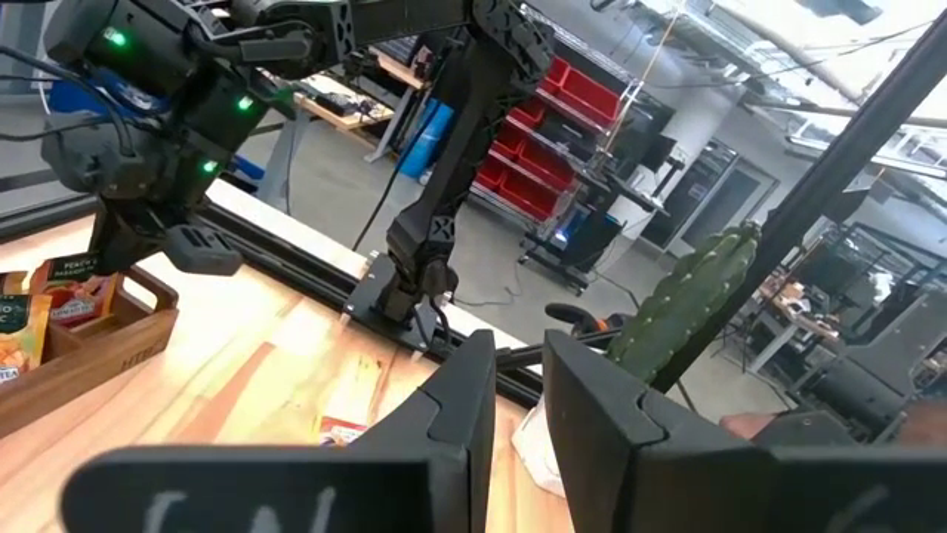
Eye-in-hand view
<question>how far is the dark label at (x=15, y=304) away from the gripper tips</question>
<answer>Distance is 15.9in.</answer>
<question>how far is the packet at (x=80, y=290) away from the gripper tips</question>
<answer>Distance is 17.3in.</answer>
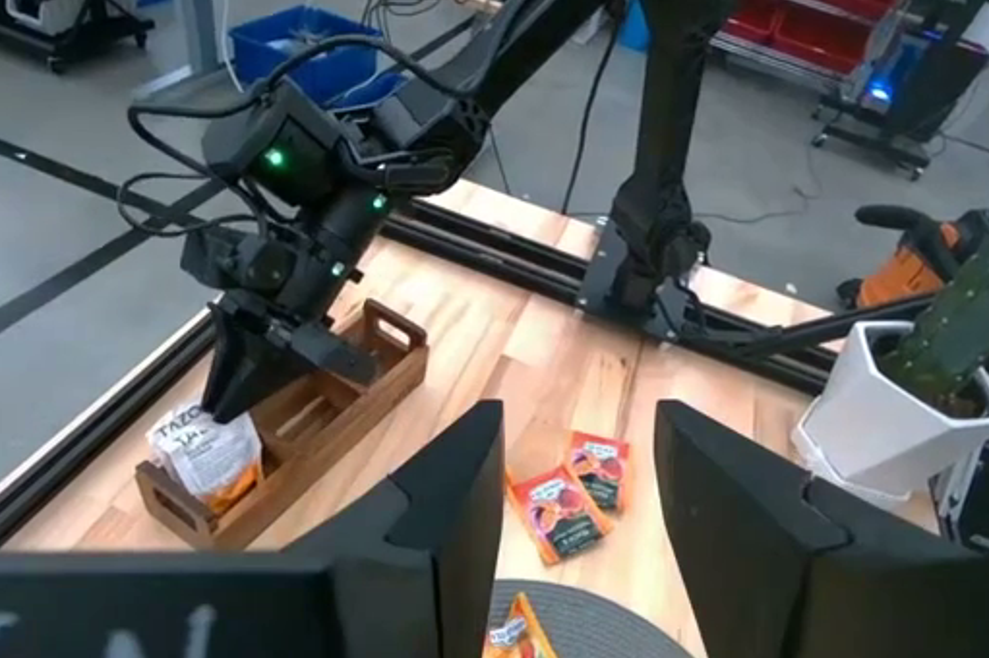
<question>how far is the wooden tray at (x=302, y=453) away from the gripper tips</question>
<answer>Distance is 16.4in.</answer>
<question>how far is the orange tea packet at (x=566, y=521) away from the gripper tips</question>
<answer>Distance is 17.6in.</answer>
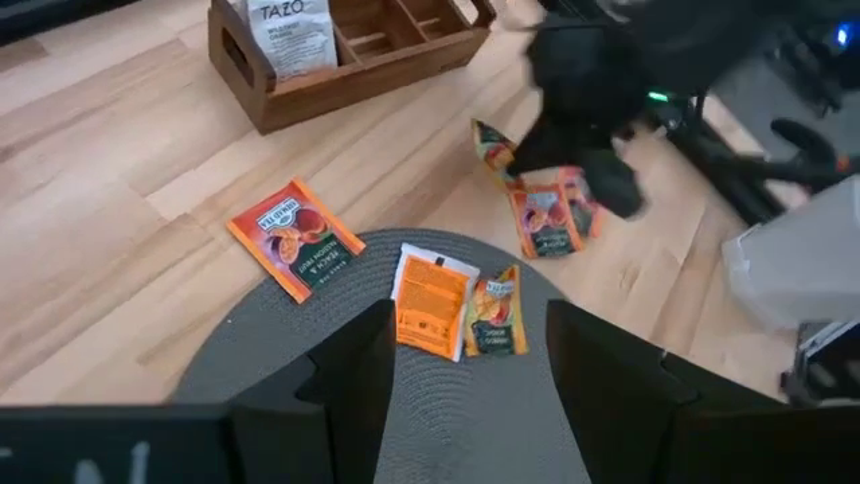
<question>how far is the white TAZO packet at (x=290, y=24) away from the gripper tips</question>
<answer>Distance is 11.6in.</answer>
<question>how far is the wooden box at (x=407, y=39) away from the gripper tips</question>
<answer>Distance is 14.0in.</answer>
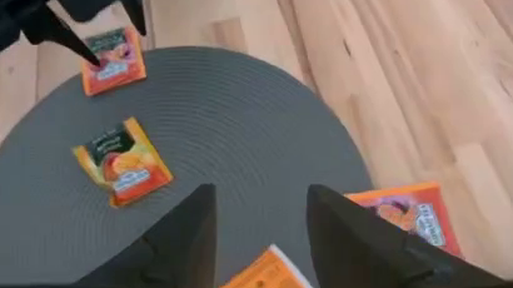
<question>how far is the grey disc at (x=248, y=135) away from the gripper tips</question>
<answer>Distance is 10.0in.</answer>
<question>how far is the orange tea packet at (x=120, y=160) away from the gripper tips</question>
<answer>Distance is 10.9in.</answer>
